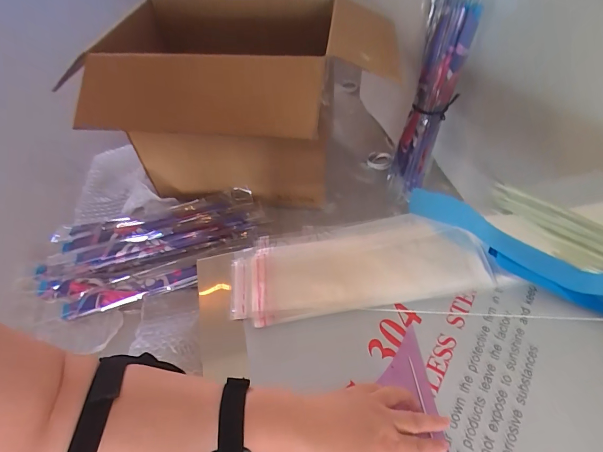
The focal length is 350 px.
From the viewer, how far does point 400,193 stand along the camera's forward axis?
1196mm

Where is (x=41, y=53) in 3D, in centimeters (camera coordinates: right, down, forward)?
(-66.0, -43.8, 89.2)

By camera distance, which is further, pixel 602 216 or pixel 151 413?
pixel 602 216

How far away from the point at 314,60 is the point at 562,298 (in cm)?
68.0

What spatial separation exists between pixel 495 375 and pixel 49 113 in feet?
4.17

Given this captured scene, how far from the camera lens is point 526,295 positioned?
1.541ft

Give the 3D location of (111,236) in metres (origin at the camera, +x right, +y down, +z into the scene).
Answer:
(-0.592, 0.033, 1.097)

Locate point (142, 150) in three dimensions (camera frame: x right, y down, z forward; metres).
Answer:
(-0.476, -0.226, 1.056)

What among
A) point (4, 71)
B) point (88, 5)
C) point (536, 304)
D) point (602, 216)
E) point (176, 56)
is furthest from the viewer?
point (4, 71)

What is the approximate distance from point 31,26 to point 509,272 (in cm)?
112.8

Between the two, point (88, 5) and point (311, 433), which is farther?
point (88, 5)

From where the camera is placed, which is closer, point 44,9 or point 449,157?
point 44,9

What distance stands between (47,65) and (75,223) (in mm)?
479

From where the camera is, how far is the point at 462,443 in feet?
1.23

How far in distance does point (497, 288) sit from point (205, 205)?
881mm

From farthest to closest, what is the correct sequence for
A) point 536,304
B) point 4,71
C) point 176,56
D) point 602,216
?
1. point 4,71
2. point 176,56
3. point 602,216
4. point 536,304

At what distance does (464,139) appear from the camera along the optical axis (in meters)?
1.11

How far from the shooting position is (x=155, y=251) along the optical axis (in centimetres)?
105.1

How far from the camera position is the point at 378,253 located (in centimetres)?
50.4

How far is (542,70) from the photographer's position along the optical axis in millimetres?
958

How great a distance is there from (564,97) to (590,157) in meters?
0.20

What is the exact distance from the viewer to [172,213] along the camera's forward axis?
1130mm

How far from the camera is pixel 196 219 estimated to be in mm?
1099
